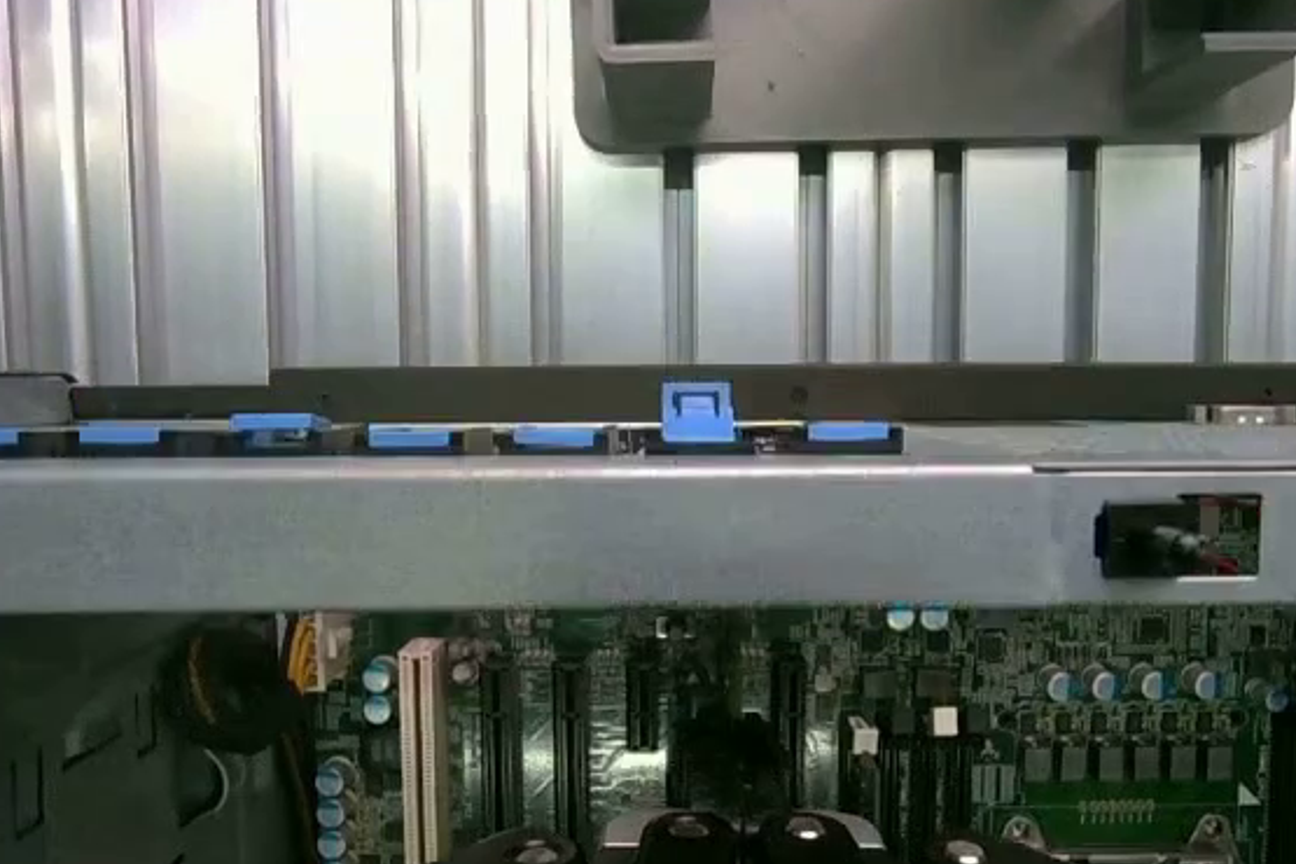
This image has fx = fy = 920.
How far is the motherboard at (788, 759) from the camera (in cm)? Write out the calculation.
True size ≈ 27.3 cm
Edges: (316, 751), (1269, 768)
Size in pixels = √((1269 - 316)² + (768 - 751)²) = 953 px
Depth = focal length · true size / size in pixels = 920 · 27.3 / 953 = 26.4 cm
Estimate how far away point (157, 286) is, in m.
0.269
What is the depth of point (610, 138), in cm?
26.4
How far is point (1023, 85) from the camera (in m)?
0.262
